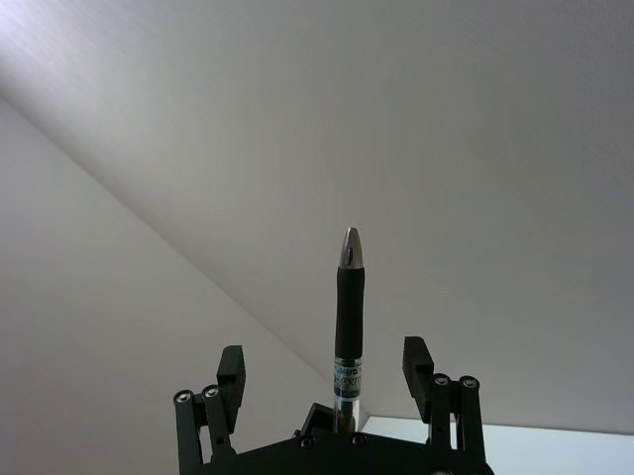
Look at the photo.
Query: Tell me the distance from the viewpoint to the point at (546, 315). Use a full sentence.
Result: From the viewpoint of this photo, the point at (546, 315) is 310 mm away.
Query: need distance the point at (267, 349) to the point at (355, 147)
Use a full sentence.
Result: From the point at (267, 349) to the point at (355, 147) it is 630 mm.
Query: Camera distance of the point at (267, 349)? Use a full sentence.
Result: In this image, the depth of the point at (267, 349) is roughly 829 mm.
